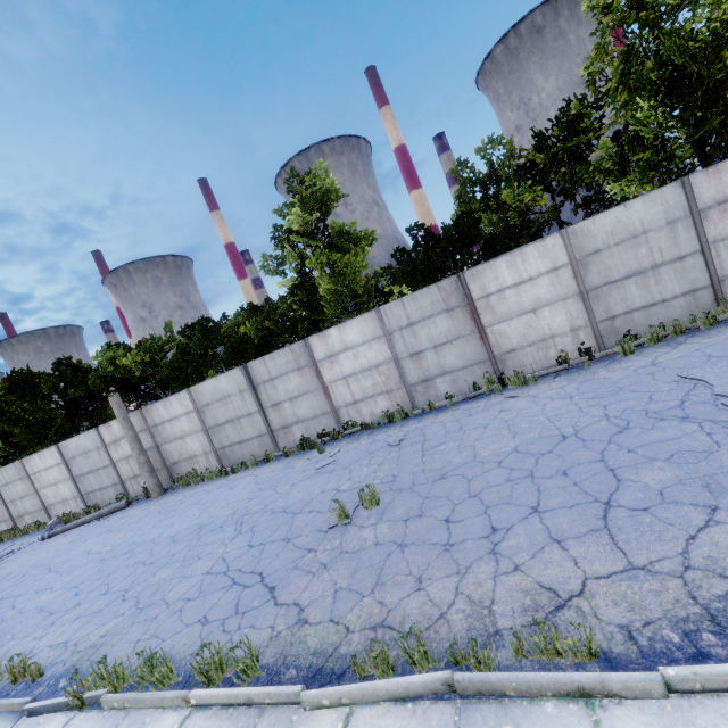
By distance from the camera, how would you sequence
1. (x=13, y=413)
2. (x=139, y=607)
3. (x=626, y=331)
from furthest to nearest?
(x=13, y=413)
(x=626, y=331)
(x=139, y=607)

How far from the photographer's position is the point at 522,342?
1104 centimetres

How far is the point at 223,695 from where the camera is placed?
12.5 ft

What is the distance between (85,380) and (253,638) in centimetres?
2659

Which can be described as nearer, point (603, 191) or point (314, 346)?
point (314, 346)

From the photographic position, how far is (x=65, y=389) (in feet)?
78.1

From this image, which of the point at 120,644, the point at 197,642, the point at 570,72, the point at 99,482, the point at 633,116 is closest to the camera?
the point at 197,642

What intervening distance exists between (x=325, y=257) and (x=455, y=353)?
5.64 metres

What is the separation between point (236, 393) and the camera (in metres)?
14.4

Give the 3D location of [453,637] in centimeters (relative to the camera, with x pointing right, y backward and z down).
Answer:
(88, -358, 269)

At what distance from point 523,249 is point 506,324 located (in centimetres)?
218

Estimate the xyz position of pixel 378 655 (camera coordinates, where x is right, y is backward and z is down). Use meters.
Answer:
(0.13, -3.43, 2.75)

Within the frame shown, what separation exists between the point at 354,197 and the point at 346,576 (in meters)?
83.7

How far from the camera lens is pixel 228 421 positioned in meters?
14.8

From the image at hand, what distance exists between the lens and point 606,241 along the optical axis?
991 centimetres

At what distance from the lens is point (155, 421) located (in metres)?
15.9

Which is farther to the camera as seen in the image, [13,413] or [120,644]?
[13,413]

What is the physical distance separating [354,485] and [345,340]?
5790 mm

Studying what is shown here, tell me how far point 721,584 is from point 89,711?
7.09 metres

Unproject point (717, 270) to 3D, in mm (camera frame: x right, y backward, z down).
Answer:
(9172, -9453, -2437)

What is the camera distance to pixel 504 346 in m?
11.2

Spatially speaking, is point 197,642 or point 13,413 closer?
point 197,642

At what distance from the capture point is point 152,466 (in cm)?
1538
